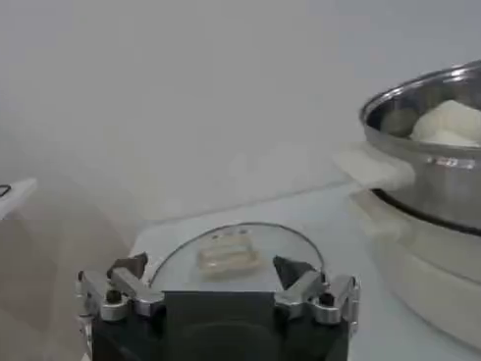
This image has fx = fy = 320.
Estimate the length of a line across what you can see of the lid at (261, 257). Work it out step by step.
Physical span ~ 27.4 cm
Edges: (169, 257), (321, 257)
Apparent span = 321 - 169 = 152 px
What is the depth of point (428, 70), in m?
0.566
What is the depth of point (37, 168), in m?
0.760
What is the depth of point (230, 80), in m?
0.624
